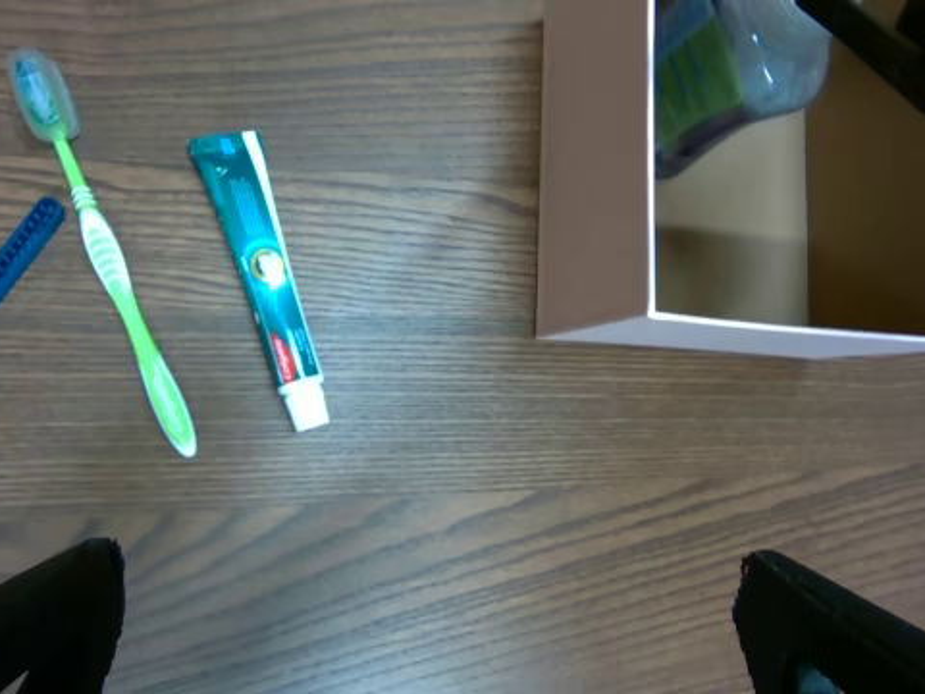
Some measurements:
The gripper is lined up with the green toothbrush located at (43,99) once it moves 6.5in left and 2.0in up.
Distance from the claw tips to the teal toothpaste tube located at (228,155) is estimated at 9.9in.
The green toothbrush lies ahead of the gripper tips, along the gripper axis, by 8.3in.
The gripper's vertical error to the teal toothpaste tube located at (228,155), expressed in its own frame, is 1.0in up.
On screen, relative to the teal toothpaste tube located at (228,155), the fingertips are lower.
